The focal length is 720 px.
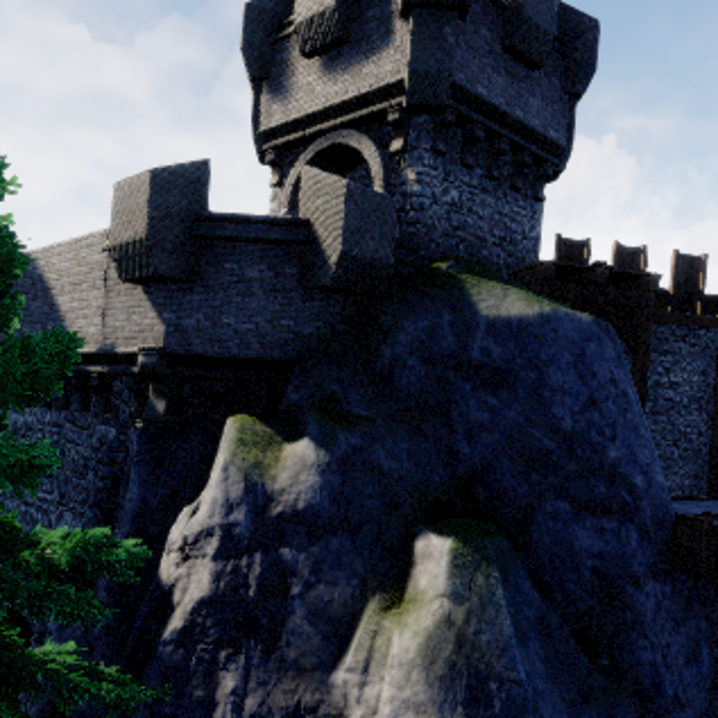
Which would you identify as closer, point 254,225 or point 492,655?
point 492,655

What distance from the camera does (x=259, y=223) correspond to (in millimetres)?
13294

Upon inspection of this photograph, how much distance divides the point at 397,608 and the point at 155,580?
3.87m

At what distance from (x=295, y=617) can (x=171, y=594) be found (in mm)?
2062

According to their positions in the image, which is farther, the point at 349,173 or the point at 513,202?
the point at 349,173

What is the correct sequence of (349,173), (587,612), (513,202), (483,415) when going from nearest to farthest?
(587,612)
(483,415)
(513,202)
(349,173)

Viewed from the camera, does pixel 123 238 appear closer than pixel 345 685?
No

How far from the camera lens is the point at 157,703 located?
31.7 feet

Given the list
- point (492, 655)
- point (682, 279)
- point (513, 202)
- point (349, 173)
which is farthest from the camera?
point (682, 279)

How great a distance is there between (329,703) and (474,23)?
13.5m

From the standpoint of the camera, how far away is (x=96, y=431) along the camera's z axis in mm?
15499

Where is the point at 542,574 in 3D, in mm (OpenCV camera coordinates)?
(2822, 3362, 11184)

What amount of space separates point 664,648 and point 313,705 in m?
5.93

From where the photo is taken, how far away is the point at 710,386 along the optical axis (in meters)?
21.7

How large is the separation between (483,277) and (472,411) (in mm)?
3493

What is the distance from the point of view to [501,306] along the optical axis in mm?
13749

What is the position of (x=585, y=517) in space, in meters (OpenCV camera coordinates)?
(3.69, 2.64, 11.97)

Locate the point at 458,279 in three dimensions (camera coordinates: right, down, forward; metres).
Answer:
(1.92, -1.51, 14.62)

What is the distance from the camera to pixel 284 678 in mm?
9687

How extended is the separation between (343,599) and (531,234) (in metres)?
11.5

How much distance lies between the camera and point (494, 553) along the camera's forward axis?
10062mm

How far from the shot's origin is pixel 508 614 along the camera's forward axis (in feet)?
31.4

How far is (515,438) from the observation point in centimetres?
1227
